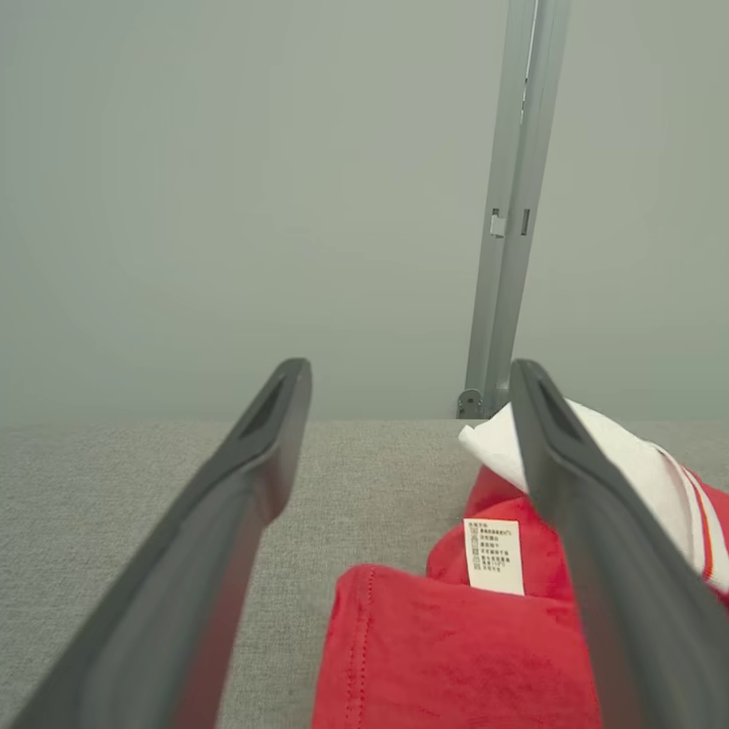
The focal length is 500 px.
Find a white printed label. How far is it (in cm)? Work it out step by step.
Location: (495, 570)
Endpoints: (467, 558), (520, 554)
Size in the image = √((520 − 467)² + (558 − 554)²) = 53 px
Real size ≈ 2.4 cm
Depth = focal length × real size ÷ size in the image = 500 × 2.4 ÷ 53 = 22.6 cm
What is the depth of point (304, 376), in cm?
10.1
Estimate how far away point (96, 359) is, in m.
0.661
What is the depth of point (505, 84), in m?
0.582
